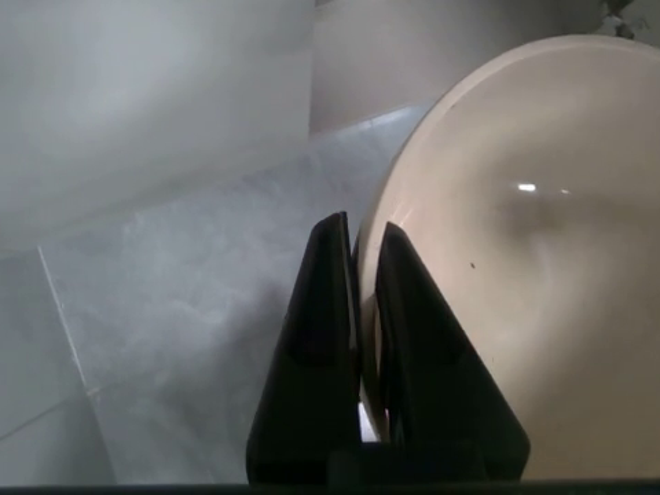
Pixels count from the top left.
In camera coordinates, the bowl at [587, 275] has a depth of 16.3 cm.
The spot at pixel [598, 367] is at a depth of 15.7 cm.
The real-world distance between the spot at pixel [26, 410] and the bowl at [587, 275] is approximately 62.7 cm.
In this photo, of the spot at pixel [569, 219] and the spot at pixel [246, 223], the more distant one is the spot at pixel [246, 223].
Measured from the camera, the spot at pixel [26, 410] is 53.5 cm away.
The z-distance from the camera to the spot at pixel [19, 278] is 59.9 cm.
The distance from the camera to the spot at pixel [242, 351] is 70.2 cm.
